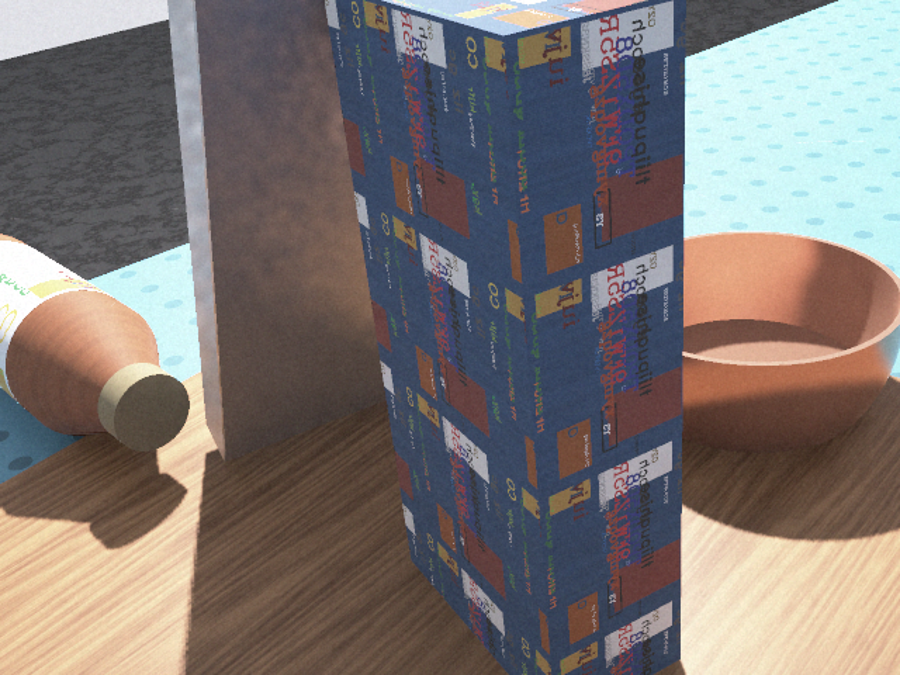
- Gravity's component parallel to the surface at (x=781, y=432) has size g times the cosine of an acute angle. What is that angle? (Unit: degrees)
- 20 deg
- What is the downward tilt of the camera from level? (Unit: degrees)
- 29 deg
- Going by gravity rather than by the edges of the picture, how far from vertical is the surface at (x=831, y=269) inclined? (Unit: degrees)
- 4 deg
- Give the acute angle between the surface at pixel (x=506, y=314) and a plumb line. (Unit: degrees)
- 0 deg
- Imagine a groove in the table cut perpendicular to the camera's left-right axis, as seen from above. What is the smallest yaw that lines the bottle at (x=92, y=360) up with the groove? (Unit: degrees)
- 39 deg
